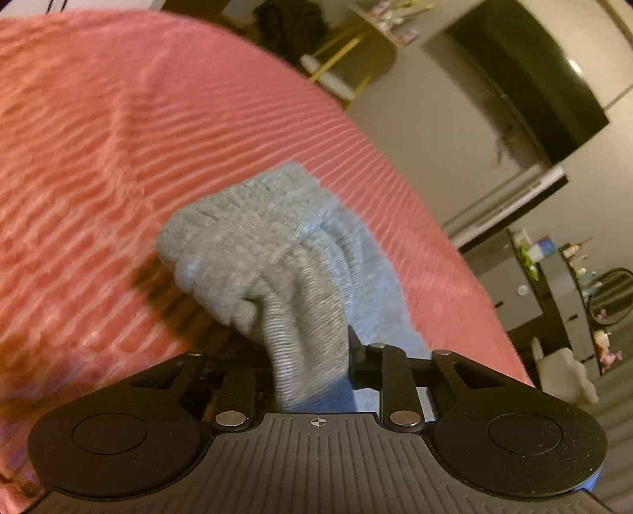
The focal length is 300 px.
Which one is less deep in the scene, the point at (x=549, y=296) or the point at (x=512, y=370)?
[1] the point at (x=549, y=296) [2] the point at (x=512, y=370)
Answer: [2] the point at (x=512, y=370)
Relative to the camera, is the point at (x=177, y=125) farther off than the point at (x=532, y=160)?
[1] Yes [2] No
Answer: [2] No
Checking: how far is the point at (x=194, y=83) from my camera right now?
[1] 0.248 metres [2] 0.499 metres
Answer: [1] 0.248 metres
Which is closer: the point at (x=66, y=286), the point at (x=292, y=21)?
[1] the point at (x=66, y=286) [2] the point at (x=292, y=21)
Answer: [1] the point at (x=66, y=286)
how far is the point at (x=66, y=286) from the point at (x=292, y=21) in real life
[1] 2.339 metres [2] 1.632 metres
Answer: [2] 1.632 metres
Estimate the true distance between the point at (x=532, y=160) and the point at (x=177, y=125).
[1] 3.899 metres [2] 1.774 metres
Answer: [2] 1.774 metres
